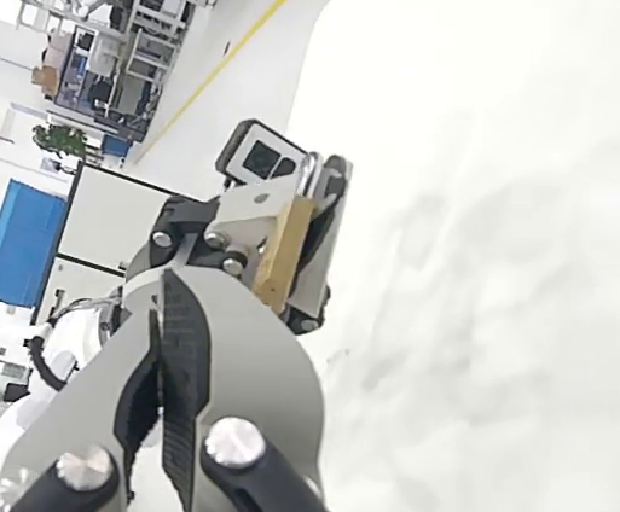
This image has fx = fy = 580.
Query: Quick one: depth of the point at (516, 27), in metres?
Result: approx. 0.360 m
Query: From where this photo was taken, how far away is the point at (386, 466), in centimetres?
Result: approx. 34.0 cm
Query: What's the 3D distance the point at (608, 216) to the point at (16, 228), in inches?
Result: approx. 79.2 in
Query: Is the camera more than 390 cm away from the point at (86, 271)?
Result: no
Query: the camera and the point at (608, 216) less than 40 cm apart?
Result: yes
